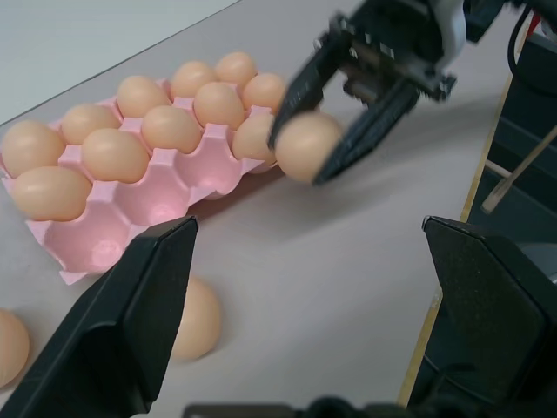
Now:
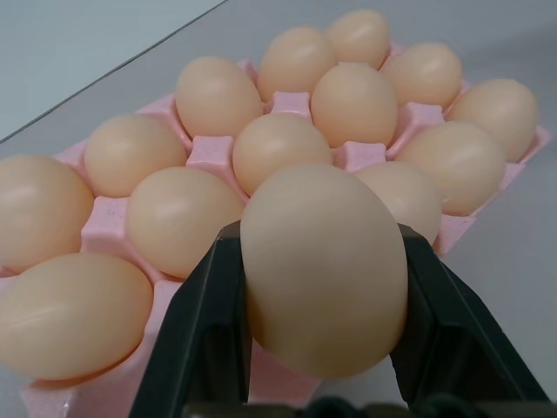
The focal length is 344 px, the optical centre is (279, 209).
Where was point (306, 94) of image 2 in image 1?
[193, 98]
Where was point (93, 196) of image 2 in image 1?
[65, 144]
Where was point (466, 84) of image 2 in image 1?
hidden
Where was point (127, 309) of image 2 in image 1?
[79, 191]
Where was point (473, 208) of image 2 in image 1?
[266, 158]
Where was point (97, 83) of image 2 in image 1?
[72, 89]
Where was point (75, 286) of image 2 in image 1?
[54, 177]
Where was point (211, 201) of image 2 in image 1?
[124, 145]
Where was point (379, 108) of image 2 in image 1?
[228, 107]
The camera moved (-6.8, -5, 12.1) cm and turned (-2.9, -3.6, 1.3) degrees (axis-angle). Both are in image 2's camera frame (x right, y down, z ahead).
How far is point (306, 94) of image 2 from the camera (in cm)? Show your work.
Match in image 1: (193, 98)
Lens distortion: small
Corrected for the turn = (193, 98) rotated by (2.9, 3.6, -1.3) degrees = (212, 82)
Shift in x = 212 - 306 = -94 px
Pixels from centre = 212 - 279 = -67 px
Depth = (focal length * move right - pixels from centre * move ahead) / shift = (344 * (-6.8) - (-67) * 12.1) / (-94) = (-2339.2 - (-810.7)) / (-94) = -1528.5 / (-94) = 16.3 cm
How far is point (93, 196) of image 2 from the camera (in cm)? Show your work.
Match in image 1: (65, 144)
Lens distortion: small
Corrected for the turn = (65, 144) rotated by (2.9, 3.6, -1.3) degrees = (90, 133)
Shift in y = 133 - 196 = -63 px
Pixels from centre = 133 - 209 = -76 px
Depth = (focal length * move down - pixels from centre * move ahead) / shift = (344 * (-5) - (-76) * 12.1) / (-63) = (-1720 - (-919.6)) / (-63) = -800.4 / (-63) = 12.7 cm
